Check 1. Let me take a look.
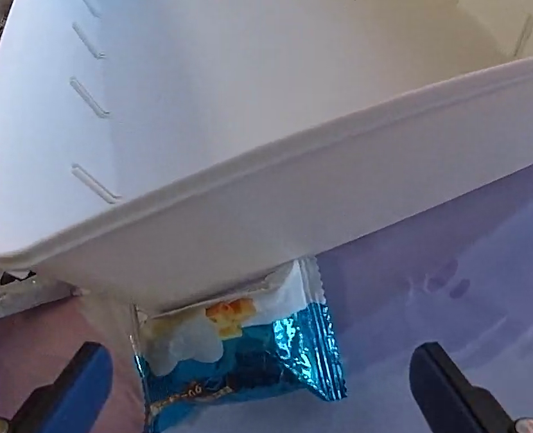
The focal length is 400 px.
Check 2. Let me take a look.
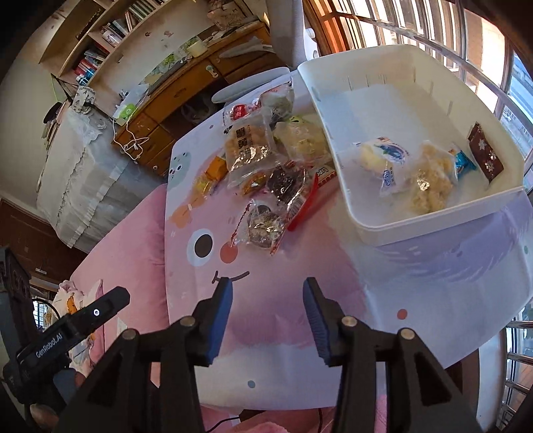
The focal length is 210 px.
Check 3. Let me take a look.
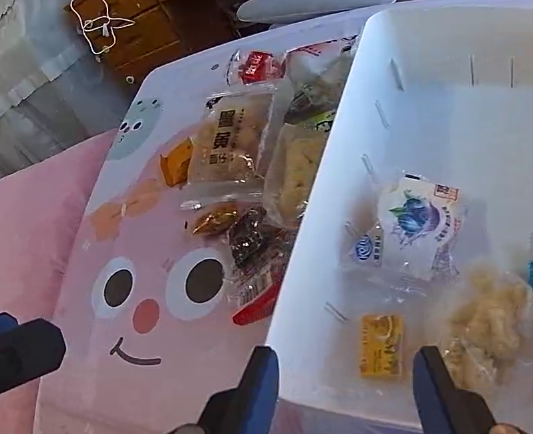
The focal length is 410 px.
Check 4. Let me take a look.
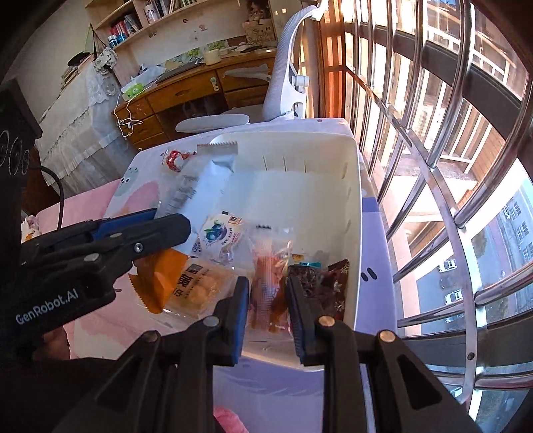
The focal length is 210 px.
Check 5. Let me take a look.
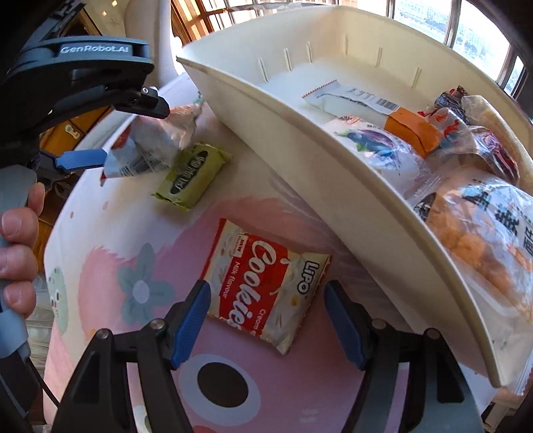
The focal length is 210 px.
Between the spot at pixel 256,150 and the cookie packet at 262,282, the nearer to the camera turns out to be the cookie packet at 262,282.
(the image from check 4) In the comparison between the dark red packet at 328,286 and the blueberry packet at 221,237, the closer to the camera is the dark red packet.
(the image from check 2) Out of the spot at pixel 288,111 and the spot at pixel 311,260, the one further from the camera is the spot at pixel 288,111.
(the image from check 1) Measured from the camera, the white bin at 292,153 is 0.08 metres away.
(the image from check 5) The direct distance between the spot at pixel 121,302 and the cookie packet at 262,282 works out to 0.15 metres.
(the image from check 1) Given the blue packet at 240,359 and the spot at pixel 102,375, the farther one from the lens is the blue packet at 240,359.
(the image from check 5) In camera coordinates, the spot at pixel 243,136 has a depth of 0.15 metres.
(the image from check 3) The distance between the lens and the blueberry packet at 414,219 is 0.25 metres.
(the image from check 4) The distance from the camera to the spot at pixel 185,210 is 0.12 metres.
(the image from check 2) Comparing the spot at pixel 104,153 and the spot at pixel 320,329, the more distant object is the spot at pixel 104,153.
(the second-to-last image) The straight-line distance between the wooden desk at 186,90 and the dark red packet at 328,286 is 1.23 metres.
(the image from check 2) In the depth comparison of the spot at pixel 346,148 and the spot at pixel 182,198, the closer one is the spot at pixel 346,148.
